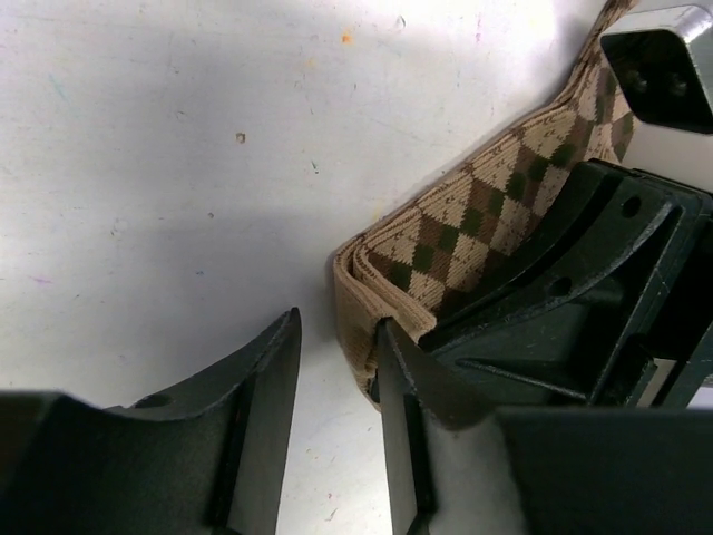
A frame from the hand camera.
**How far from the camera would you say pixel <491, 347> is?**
roughly 160mm

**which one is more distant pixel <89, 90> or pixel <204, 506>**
pixel <89, 90>

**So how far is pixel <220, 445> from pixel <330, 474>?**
roughly 149mm

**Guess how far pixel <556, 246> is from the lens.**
roughly 162mm

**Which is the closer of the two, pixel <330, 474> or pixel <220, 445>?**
pixel <220, 445>

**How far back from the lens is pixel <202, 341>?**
roughly 134mm

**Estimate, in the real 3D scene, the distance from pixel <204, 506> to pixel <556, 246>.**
roughly 145mm

